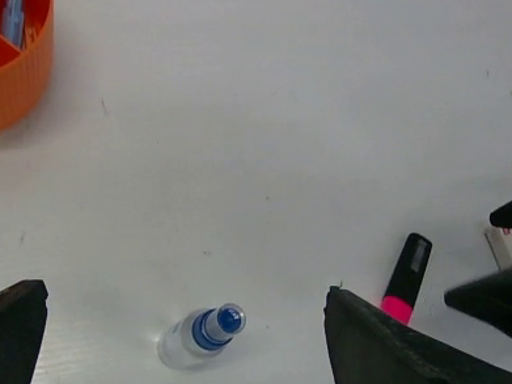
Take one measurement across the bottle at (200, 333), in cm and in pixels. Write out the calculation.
True size ≈ 2.9 cm
Opposite edges: (187, 315), (216, 354)
Size in pixels = √((216 - 187)² + (354 - 315)²) = 49 px
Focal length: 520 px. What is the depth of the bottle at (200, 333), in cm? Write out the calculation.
Depth = focal length · true size / size in pixels = 520 · 2.9 / 49 = 30.8 cm
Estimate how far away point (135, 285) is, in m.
0.397
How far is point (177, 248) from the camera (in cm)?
41.5
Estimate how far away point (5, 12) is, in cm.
36.7
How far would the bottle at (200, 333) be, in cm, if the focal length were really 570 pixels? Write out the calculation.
Depth = focal length · true size / size in pixels = 570 · 2.9 / 49 = 33.7 cm
